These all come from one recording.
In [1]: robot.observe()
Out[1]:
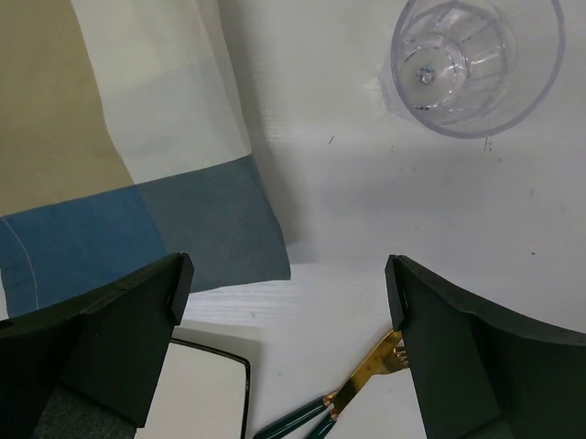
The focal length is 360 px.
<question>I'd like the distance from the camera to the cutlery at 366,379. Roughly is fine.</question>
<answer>roughly 316 mm</answer>
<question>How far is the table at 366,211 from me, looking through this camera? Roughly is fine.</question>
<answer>roughly 284 mm</answer>
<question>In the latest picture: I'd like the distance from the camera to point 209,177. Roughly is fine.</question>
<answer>roughly 240 mm</answer>
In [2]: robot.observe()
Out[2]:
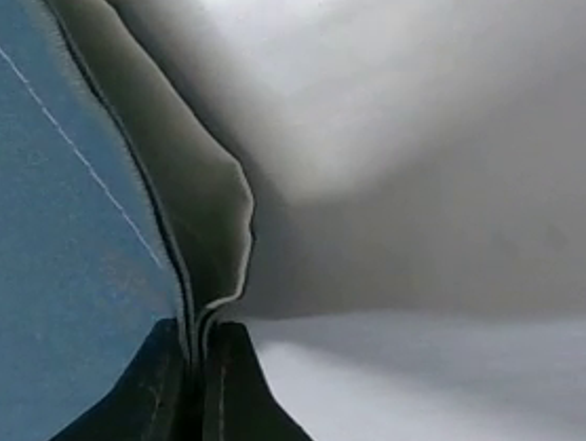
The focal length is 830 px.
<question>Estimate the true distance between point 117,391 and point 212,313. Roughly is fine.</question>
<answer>roughly 41 mm</answer>
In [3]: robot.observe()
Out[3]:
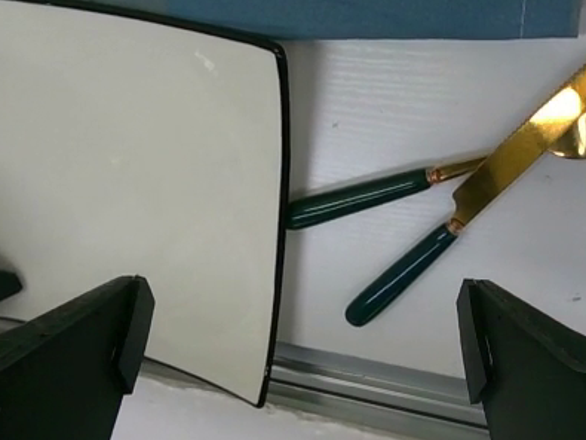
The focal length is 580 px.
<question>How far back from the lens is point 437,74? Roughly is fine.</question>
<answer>roughly 252 mm</answer>
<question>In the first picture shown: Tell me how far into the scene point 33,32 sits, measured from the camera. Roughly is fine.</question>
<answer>roughly 243 mm</answer>
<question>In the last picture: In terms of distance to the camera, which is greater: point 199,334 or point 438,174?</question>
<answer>point 199,334</answer>
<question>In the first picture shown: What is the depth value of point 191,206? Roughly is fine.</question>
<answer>roughly 251 mm</answer>
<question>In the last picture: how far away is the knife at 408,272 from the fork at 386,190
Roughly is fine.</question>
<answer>roughly 45 mm</answer>
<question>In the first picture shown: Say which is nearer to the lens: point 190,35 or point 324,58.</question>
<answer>point 190,35</answer>
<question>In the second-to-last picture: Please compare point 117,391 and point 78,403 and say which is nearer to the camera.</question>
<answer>point 117,391</answer>
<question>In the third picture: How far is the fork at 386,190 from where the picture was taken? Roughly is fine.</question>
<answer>roughly 279 mm</answer>
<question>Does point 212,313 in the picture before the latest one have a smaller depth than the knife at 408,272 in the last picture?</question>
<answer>yes</answer>
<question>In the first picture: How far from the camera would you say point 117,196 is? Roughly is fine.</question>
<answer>roughly 261 mm</answer>
